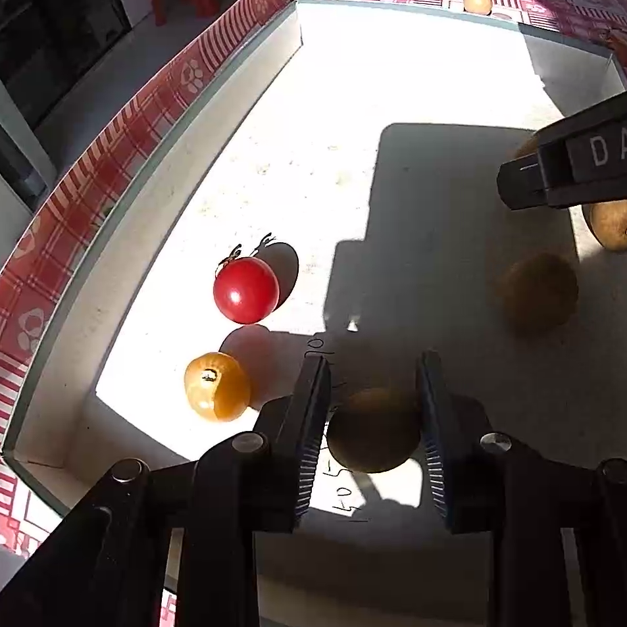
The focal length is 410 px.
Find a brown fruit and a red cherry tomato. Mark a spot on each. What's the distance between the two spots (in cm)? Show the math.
Brown fruit: pixel (374, 431), depth: about 10.2 cm
Red cherry tomato: pixel (246, 285), depth: about 12.7 cm
Offset across the image: about 5.6 cm
Depth offset = 12.7 - 10.2 = 2.5 cm
Distance = sqrt(offset across the image^2 + depth offset^2) = sqrt(5.6^2 + 2.5^2) = 6.1 cm
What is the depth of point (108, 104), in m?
1.22
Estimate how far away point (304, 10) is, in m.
0.23
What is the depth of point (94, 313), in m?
0.12
